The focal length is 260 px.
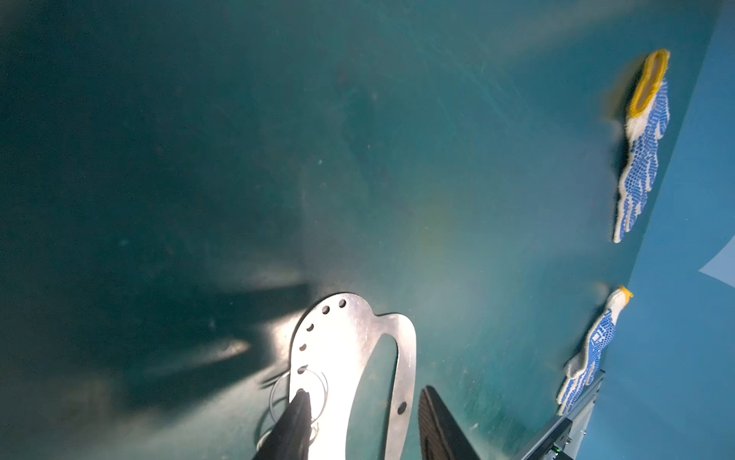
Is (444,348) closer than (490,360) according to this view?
Yes

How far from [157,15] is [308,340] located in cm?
10.6

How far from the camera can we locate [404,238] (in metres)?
0.132

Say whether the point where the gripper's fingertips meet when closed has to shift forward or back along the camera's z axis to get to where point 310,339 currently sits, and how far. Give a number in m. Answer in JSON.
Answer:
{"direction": "forward", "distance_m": 0.019}

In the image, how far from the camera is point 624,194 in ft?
1.042

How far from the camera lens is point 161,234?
7.6 centimetres

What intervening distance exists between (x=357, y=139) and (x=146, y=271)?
83 millimetres

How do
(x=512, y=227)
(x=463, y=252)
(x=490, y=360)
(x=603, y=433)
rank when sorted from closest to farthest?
(x=463, y=252)
(x=512, y=227)
(x=490, y=360)
(x=603, y=433)

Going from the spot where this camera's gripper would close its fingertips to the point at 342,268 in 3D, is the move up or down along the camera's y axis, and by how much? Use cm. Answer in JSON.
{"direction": "up", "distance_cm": 4.5}

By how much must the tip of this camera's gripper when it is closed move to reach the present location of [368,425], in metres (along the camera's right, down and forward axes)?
(0.005, 0.042, 0.058)

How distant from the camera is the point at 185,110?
73 millimetres

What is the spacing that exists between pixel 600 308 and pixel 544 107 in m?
0.397

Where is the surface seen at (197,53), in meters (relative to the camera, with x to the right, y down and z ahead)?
(-0.045, -0.052, 0.071)

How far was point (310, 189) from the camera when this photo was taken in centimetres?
9.8

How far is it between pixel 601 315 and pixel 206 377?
54.2cm

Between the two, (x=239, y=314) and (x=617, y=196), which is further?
(x=617, y=196)

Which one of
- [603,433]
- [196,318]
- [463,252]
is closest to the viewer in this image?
[196,318]

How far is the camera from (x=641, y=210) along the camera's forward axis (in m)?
0.385

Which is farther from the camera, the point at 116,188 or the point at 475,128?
the point at 475,128

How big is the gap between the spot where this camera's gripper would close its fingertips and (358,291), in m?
0.046

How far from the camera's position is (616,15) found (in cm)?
20.3

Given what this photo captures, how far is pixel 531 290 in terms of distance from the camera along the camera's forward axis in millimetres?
241

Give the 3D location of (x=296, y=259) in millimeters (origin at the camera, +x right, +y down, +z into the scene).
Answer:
(-26, 1, 102)

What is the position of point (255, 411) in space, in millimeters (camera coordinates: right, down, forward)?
(-44, 60, 107)

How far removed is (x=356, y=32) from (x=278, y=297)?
0.317 ft

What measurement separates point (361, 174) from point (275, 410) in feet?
0.334

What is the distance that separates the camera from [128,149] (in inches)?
2.68
